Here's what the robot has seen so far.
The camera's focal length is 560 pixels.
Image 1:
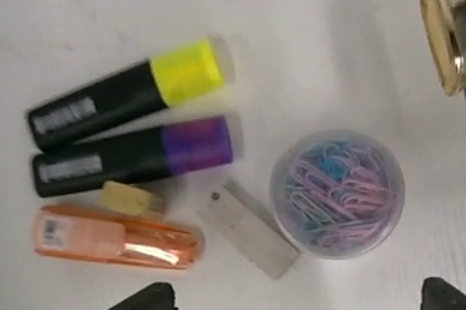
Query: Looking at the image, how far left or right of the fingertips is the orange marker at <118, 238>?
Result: 9.6 cm to the left
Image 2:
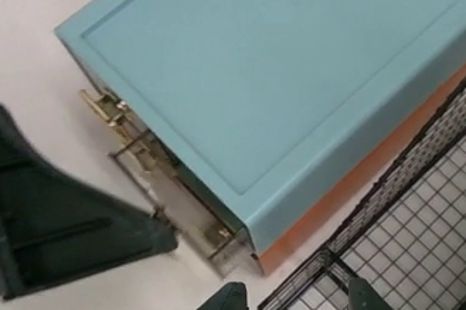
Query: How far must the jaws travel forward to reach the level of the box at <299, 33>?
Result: 20.2 cm
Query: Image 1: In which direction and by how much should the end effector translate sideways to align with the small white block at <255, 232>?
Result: 2.6 cm to the left
